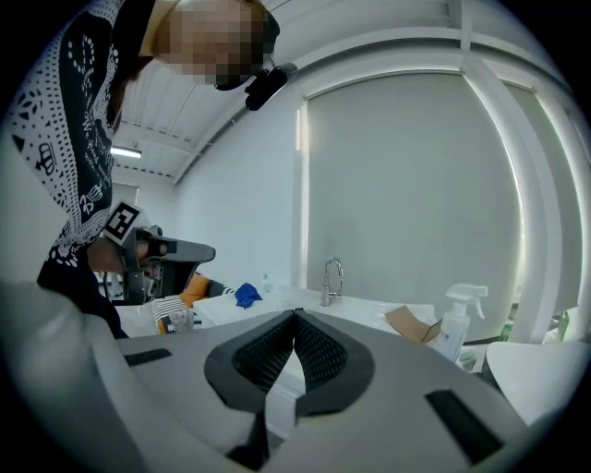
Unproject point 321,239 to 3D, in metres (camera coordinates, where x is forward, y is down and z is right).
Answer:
(0.927, -0.013, 0.177)

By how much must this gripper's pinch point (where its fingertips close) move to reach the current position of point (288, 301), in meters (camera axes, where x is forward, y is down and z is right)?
(0.644, 0.289, -0.033)

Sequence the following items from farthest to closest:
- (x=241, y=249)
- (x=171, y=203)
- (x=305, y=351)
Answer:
(x=171, y=203)
(x=241, y=249)
(x=305, y=351)

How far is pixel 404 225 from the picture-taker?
65.5 centimetres

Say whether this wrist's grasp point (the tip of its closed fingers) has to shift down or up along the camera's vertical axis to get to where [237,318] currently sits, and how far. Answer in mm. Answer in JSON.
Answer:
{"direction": "down", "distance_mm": 285}

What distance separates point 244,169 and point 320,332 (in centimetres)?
142.0

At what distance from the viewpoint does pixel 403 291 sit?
2.114 ft

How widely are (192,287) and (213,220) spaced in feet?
2.625

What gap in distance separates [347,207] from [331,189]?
0.174 metres

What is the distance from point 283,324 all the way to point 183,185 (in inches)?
145.36

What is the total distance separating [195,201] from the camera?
187.6 cm

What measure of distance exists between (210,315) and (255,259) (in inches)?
22.61

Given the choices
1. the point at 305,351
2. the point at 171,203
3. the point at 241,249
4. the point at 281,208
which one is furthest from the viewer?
the point at 171,203

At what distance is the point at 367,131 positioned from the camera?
2.447 feet

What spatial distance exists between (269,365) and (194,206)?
2.498 meters

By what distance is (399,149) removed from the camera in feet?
2.121

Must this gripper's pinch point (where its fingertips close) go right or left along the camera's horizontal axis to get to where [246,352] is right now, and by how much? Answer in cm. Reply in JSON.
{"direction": "left", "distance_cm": 1.8}

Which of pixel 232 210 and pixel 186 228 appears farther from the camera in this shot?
pixel 186 228

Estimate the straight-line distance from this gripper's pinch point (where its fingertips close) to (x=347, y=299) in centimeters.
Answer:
65.7

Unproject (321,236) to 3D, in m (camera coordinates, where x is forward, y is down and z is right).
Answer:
(0.925, -0.038, 0.177)

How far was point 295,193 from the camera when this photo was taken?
890mm

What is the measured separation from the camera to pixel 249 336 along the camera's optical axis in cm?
6.6

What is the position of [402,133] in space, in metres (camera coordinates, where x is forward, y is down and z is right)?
(0.623, -0.698, 0.687)

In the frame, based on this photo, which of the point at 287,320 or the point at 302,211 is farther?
the point at 302,211

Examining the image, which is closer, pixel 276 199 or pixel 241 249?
pixel 276 199

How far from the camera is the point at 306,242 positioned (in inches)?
38.62

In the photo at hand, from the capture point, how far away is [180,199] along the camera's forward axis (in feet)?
8.148
